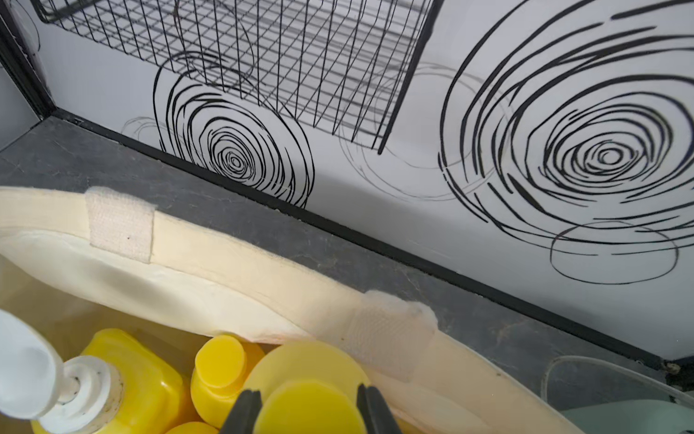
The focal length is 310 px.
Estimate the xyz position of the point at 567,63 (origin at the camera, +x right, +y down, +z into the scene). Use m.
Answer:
(0.196, -0.129, 0.317)

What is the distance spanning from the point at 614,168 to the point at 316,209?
0.391 m

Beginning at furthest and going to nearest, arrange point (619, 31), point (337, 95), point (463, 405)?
point (337, 95), point (619, 31), point (463, 405)

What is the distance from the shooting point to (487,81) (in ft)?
1.137

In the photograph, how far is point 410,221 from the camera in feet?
1.691

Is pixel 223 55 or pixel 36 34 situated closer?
pixel 223 55

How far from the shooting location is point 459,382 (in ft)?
0.506

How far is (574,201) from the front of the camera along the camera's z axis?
0.410m

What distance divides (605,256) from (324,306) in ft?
1.459

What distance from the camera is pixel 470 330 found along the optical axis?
18.92 inches

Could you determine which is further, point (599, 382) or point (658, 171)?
point (599, 382)

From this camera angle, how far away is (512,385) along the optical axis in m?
0.148

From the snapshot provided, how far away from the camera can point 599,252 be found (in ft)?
1.468

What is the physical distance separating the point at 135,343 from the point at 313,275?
0.441 ft

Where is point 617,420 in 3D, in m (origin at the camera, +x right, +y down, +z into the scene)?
(0.240, 0.172, 0.313)

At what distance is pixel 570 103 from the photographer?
0.339 meters

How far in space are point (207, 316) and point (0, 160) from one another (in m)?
0.602

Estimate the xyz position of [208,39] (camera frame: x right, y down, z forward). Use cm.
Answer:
(-18.7, -22.2, 40.4)

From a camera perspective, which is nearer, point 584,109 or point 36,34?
point 584,109

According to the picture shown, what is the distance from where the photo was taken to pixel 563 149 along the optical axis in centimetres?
37.2

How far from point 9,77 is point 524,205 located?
885mm

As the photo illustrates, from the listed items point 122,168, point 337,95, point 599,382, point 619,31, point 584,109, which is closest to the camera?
point 619,31

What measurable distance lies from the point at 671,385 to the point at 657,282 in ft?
0.594
